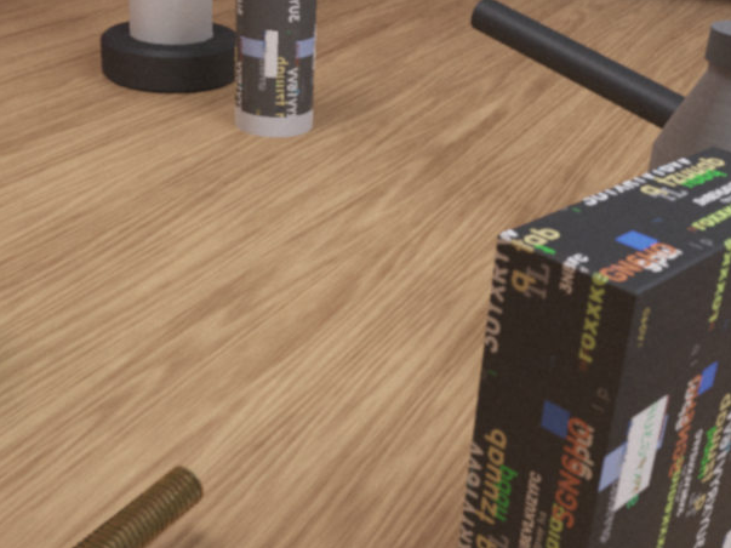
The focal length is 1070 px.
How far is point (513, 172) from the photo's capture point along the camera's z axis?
74.8 centimetres

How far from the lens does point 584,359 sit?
23.8cm

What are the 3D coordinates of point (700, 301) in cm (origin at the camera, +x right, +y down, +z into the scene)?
(7.8, 0.6, 24.8)

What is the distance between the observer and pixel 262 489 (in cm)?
42.2

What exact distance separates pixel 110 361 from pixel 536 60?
0.315m

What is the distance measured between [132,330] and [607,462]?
32.9 centimetres

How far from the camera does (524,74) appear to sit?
97.2 centimetres

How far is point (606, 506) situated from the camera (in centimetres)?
25.2

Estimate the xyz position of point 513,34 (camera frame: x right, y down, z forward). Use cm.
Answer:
(8.9, -14.5, 64.8)

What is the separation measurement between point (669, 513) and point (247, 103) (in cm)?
55.4

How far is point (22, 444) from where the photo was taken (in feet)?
1.439

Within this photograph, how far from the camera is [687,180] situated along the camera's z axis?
28.3cm

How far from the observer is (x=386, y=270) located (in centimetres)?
60.0
